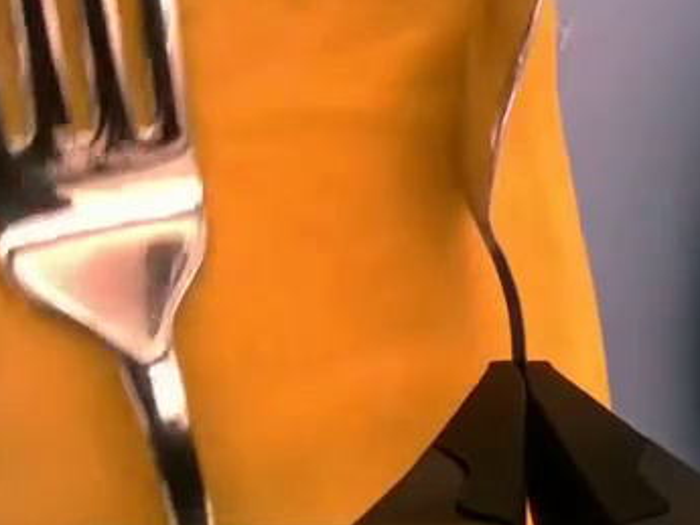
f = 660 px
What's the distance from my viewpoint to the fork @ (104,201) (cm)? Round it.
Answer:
10 cm
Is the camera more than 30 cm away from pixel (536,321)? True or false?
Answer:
false
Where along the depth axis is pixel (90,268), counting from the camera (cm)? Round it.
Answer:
10 cm
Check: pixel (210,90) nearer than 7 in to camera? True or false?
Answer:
true
